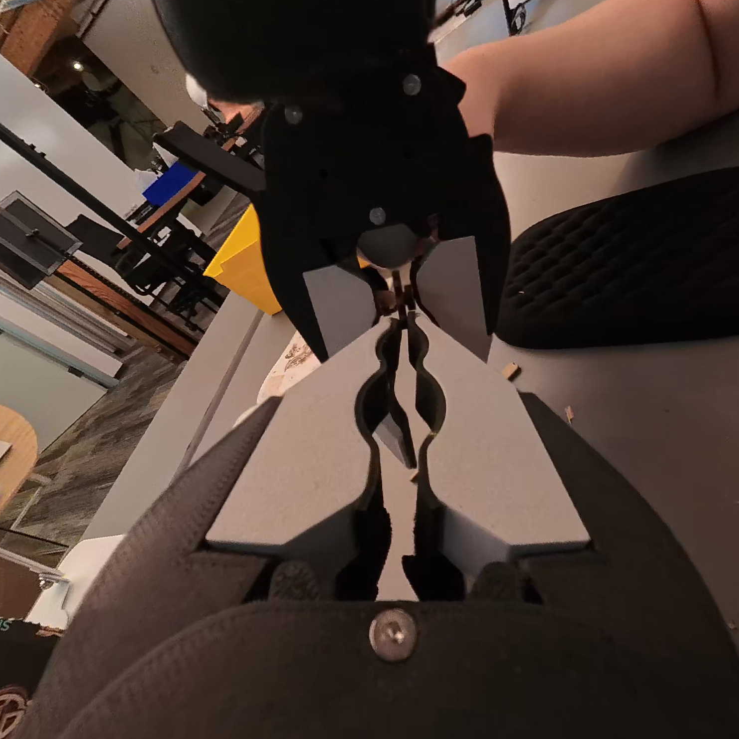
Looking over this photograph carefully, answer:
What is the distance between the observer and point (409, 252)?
16.8 cm

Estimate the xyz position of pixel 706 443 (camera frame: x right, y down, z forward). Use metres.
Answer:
(0.155, 0.033, 0.170)

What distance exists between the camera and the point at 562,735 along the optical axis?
0.042 m

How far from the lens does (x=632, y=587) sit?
0.184 ft

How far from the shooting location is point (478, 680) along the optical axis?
47 mm

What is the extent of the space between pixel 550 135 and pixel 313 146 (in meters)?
0.184

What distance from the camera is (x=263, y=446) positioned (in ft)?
0.280

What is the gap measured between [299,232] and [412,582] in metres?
0.189

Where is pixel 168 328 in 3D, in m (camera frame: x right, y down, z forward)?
(-1.203, -0.265, 2.580)

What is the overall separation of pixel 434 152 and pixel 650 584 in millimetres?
133

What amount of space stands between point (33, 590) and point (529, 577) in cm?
297.8

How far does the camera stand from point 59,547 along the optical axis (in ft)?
7.728

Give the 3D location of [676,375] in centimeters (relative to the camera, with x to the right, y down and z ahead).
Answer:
(16.2, 0.3, 19.5)

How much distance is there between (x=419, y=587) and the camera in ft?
0.715

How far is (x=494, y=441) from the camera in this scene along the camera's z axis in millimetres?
81

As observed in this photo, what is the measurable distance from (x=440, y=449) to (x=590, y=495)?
0.093 ft

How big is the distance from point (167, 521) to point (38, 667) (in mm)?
350

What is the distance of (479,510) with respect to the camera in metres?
0.068
